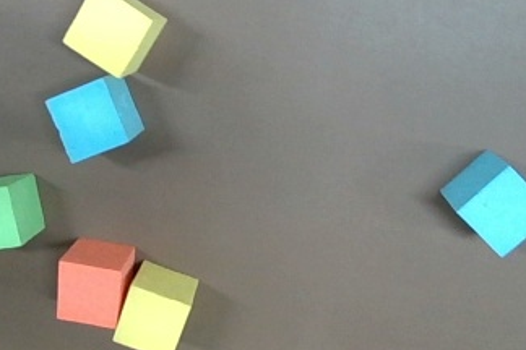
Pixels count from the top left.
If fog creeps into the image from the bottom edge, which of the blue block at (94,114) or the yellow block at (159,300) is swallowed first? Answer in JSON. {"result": "the yellow block"}
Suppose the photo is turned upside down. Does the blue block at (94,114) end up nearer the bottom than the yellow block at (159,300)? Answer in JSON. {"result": "yes"}
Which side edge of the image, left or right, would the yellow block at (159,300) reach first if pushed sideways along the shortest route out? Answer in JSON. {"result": "left"}
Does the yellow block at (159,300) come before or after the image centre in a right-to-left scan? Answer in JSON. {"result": "after"}
